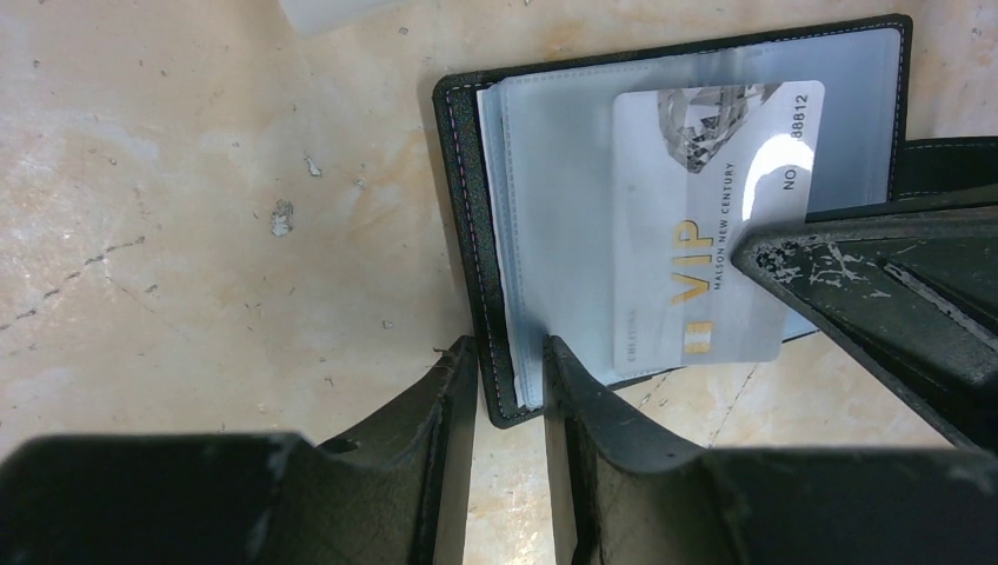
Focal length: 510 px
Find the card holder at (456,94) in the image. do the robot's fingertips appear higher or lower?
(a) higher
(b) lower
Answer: b
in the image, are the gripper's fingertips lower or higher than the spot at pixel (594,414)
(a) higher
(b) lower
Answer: a
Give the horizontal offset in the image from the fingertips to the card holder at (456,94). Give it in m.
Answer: Left by 0.013m
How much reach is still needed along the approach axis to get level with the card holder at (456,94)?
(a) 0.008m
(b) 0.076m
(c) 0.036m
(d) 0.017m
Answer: c
